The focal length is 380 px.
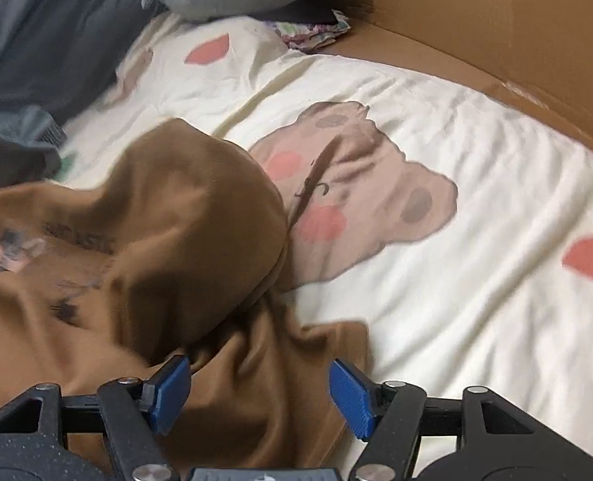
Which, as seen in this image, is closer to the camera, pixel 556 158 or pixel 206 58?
pixel 556 158

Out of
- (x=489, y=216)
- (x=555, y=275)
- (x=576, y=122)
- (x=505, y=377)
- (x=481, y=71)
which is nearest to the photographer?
(x=505, y=377)

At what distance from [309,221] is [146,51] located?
528 mm

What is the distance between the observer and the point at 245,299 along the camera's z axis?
228 millimetres

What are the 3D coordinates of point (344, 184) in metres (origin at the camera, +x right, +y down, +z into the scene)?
(0.039, -0.046, 0.311)

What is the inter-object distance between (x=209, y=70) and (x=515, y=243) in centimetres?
45.7

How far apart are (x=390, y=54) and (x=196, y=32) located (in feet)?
1.012

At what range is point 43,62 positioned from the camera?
1.860ft

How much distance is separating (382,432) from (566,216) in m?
0.255

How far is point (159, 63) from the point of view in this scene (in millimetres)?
557

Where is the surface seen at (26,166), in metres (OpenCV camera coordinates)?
(-0.425, -0.130, 0.490)

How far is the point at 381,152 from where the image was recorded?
1.073 feet

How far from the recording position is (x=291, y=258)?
27.5cm

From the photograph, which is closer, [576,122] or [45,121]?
[576,122]

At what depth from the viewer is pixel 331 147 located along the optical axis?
1.113 feet

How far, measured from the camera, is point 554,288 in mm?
205

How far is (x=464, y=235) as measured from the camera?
0.820ft

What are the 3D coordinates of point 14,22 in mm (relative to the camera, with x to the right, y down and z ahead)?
(-526, -444, 491)

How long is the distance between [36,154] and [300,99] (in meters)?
0.413

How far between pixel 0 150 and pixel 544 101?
0.733 metres

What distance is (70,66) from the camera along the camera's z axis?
593 mm

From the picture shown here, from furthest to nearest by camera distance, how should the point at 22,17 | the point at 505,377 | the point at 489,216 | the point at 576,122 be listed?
1. the point at 22,17
2. the point at 576,122
3. the point at 489,216
4. the point at 505,377

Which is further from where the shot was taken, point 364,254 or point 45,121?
point 45,121
